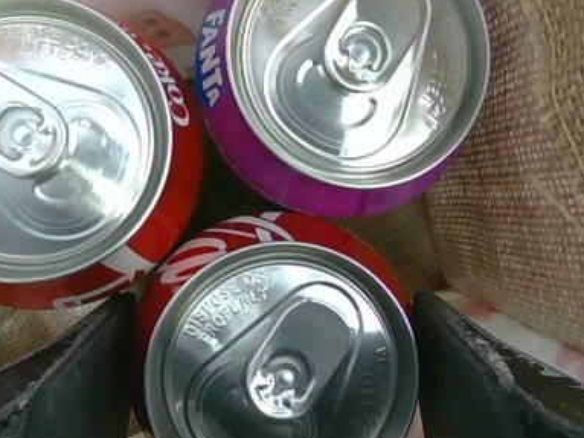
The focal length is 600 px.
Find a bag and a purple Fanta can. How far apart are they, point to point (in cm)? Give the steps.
Bag: at (575, 217), depth ≈ 12.4 cm
Purple Fanta can: at (342, 67), depth ≈ 11.5 cm
Difference across the image ≈ 5.8 cm
Depth difference = 12.4 − 11.5 = 0.9 cm
Total distance = √(difference across the image² + depth difference²) = √(5.8² + 0.9²) = 5.9 cm
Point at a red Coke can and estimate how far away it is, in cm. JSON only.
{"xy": [34, 133], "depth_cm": 10.8}
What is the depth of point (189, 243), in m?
0.124
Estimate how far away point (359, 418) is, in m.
0.118
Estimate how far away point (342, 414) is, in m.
0.117
